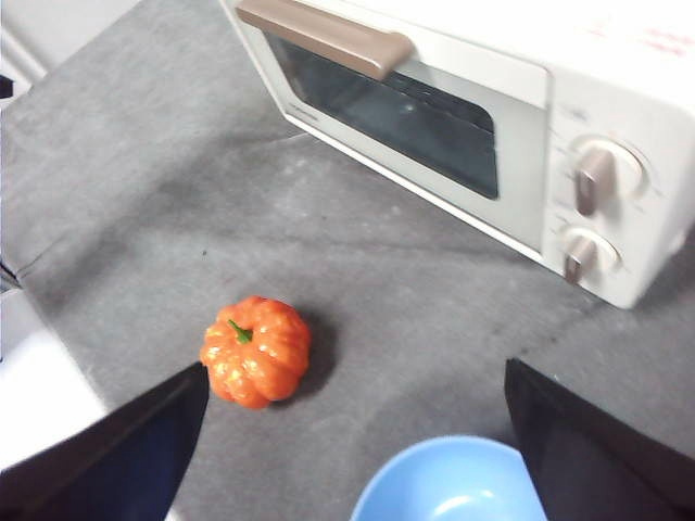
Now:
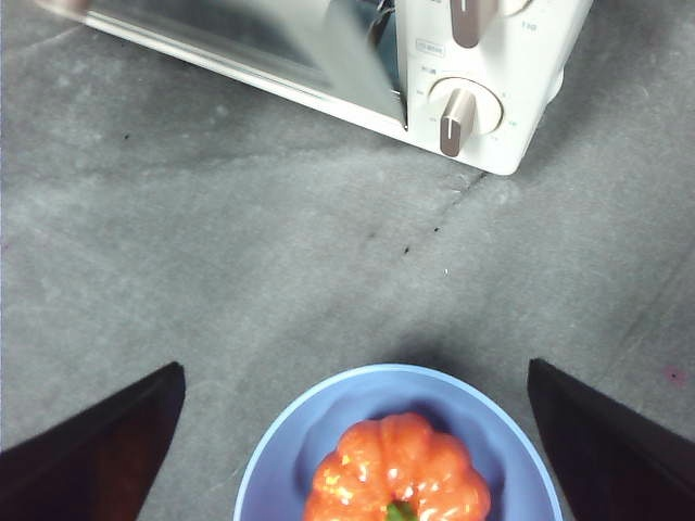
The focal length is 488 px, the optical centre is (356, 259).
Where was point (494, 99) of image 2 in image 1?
[612, 249]
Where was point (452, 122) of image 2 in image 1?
[573, 260]
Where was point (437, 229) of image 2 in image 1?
[554, 339]
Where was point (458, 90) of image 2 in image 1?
[582, 237]
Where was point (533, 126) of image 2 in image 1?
[646, 275]
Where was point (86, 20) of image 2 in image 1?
[312, 130]
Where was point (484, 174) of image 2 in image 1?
[604, 302]
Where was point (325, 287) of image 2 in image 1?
[448, 364]
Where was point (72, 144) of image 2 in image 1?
[286, 217]
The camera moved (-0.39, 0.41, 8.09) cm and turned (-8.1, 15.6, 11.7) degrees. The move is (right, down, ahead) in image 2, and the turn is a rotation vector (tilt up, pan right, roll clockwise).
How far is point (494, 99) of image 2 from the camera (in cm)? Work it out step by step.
Same point in image 1: (612, 249)
Lens distortion: small
Corrected for the turn = (612, 249) rotated by (8.1, -15.6, -11.7) degrees = (451, 148)
Shift in y = 148 − 99 = 49 px
Pixels from centre = 148 − 259 = -111 px
Depth = (focal length × move down − pixels from centre × move ahead) ÷ shift = (488 × 0.41 − (-111) × 8.09) ÷ 49 = (200.08 − (-897.99)) ÷ 49 = 1098.07 ÷ 49 = 22.4 cm
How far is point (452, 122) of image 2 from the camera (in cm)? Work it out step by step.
Same point in image 1: (573, 260)
Lens distortion: small
Corrected for the turn = (573, 260) rotated by (8.1, -15.6, -11.7) degrees = (420, 165)
Shift in y = 165 − 122 = 43 px
Pixels from centre = 165 − 259 = -94 px
Depth = (focal length × move down − pixels from centre × move ahead) ÷ shift = (488 × 0.41 − (-94) × 8.09) ÷ 43 = (200.08 − (-760.46)) ÷ 43 = 960.54 ÷ 43 = 22.3 cm
